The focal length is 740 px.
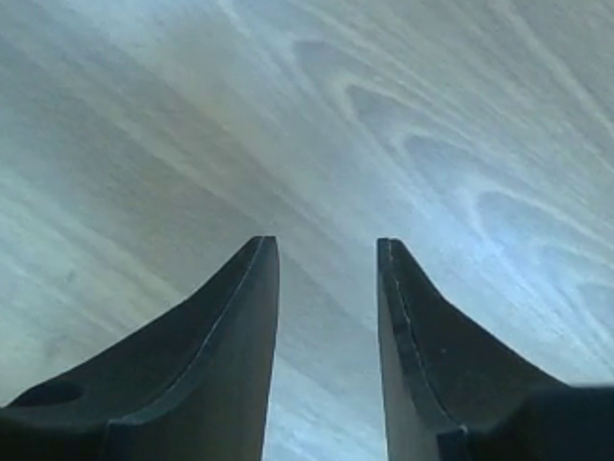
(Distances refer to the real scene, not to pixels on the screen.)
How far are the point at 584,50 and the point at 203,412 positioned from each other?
22.8cm

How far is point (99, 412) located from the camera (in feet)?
0.22

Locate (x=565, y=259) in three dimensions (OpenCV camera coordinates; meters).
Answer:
(0.099, 0.011, 0.280)

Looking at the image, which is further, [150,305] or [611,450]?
[150,305]

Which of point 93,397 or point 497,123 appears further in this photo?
point 497,123

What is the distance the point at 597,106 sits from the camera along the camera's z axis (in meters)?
0.27

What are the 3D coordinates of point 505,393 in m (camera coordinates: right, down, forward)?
(0.020, 0.016, 0.074)

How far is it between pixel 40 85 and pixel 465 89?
0.14m

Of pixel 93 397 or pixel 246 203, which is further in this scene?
pixel 246 203

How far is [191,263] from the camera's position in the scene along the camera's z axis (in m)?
0.26

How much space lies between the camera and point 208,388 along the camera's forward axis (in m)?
0.09

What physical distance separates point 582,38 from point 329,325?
0.14m

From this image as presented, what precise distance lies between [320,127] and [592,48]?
106 mm

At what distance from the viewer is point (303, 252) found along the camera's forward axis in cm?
26.1

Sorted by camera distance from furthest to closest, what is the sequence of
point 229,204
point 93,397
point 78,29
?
point 229,204
point 78,29
point 93,397

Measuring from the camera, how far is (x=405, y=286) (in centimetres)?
11.3

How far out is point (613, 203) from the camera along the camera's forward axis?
27.8 cm

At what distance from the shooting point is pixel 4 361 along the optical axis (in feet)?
0.83

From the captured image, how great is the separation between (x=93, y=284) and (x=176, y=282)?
0.03 meters

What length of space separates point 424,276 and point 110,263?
0.16 m

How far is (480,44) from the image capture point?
25.5cm

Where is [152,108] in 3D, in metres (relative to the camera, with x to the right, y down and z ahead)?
(-0.050, -0.040, 0.242)

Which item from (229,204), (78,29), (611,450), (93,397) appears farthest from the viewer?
(229,204)
